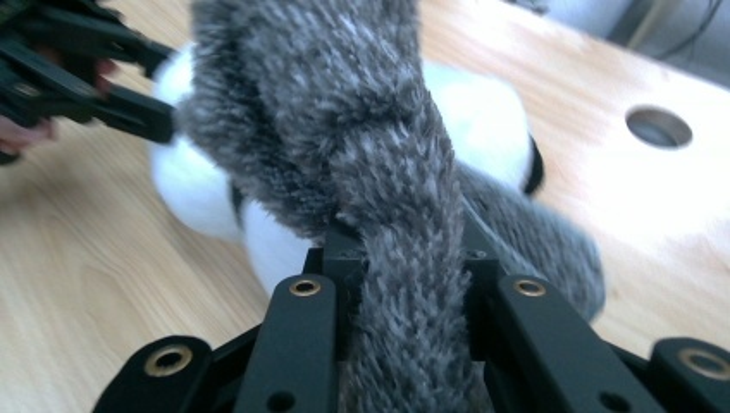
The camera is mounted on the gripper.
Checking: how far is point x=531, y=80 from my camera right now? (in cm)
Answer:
around 34.2 cm
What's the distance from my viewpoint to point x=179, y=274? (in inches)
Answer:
around 9.7 in
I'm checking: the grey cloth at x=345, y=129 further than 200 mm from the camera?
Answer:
no
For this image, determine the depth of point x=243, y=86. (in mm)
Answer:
around 91 mm
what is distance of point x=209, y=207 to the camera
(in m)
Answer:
around 0.209 m
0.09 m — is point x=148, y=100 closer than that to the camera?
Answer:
no
